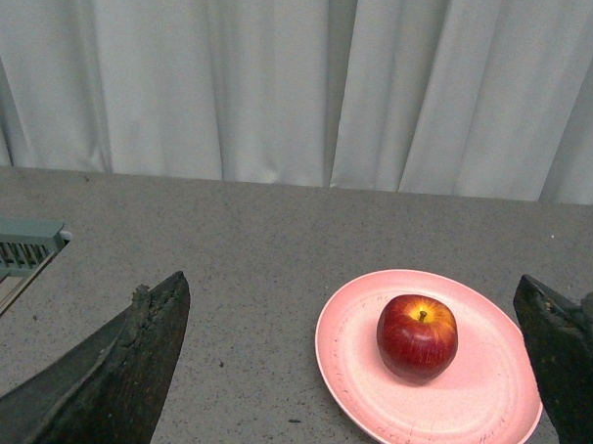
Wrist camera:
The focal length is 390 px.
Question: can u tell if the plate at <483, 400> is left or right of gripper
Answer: Right.

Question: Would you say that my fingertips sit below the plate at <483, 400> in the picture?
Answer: No.

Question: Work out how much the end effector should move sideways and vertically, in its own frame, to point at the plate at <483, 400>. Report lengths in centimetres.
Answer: 15.6 centimetres right, 27.6 centimetres down.

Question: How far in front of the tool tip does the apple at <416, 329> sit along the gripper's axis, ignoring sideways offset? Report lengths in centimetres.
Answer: 18.1 centimetres.

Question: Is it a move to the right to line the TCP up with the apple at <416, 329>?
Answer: Yes.

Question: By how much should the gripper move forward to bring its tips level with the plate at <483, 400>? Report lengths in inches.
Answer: 6.2 inches.

